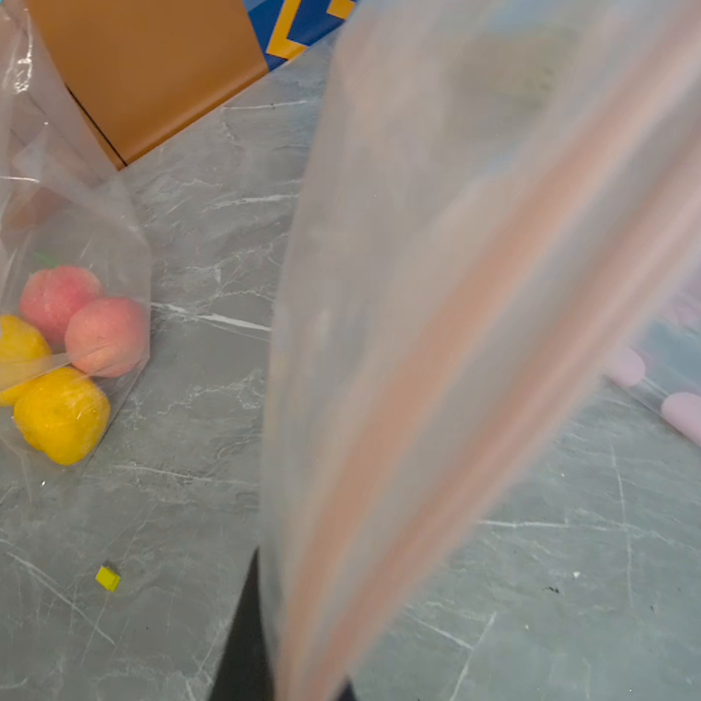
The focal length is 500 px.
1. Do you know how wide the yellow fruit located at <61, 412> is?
~6.1 centimeters.
